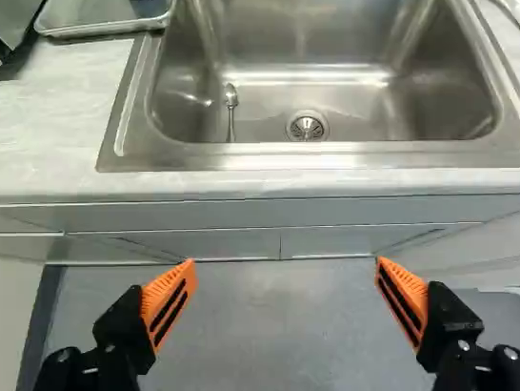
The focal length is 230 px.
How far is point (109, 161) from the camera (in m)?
0.304
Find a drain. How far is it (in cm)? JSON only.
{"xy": [307, 127], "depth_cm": 59.5}
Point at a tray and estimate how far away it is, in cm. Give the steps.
Position in the image: (85, 2)
Opposite edges: (44, 5), (170, 5)
Size in pixels = 170 - 44 = 126 px
Actual size: about 21.9 cm
Depth = focal length * actual size / size in pixels = 230 * 21.9 / 126 = 40.0 cm
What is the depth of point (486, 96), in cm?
36.3
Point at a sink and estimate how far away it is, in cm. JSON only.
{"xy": [351, 153], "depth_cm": 31.1}
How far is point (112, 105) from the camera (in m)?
0.334
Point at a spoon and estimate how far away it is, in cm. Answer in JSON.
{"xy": [230, 97], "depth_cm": 58.7}
